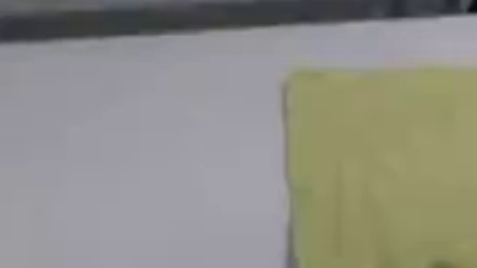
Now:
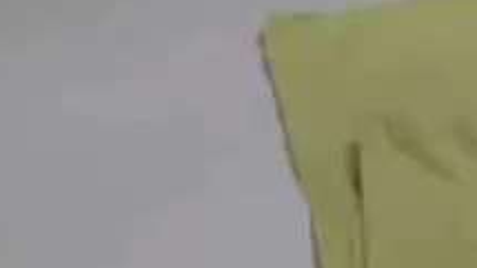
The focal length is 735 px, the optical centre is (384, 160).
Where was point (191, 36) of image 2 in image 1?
[190, 154]
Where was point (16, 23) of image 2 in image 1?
[21, 126]
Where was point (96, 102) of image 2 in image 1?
[93, 221]
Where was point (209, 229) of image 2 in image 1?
out of view
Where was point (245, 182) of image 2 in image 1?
out of view
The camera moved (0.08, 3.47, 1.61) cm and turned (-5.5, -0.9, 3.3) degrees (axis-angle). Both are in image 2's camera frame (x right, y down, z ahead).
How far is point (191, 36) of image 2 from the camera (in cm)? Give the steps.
In image 1: (190, 154)
Lens distortion: small
Without the rotation = (190, 154) rotated by (5.5, 0.9, -3.3) degrees = (199, 94)
Disparity in y = 94 − 36 = 58 px
Pixels from centre = 94 − 160 = -66 px
Depth = (focal length × move down − pixels from centre × move ahead) ÷ disparity = (735 × 3.47 − (-66) × 1.61) ÷ 58 = (2550.45 − (-106.26)) ÷ 58 = 2656.71 ÷ 58 = 45.8 cm
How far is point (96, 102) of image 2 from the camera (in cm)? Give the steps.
In image 1: (93, 221)
Lens distortion: small
Without the rotation = (93, 221) rotated by (5.5, 0.9, -3.3) degrees = (109, 166)
Disparity in y = 166 − 102 = 64 px
Pixels from centre = 166 − 160 = 6 px
Depth = (focal length × move down − pixels from centre × move ahead) ÷ disparity = (735 × 3.47 − 6 × 1.61) ÷ 64 = (2550.45 − 9.66) ÷ 64 = 2540.79 ÷ 64 = 39.7 cm
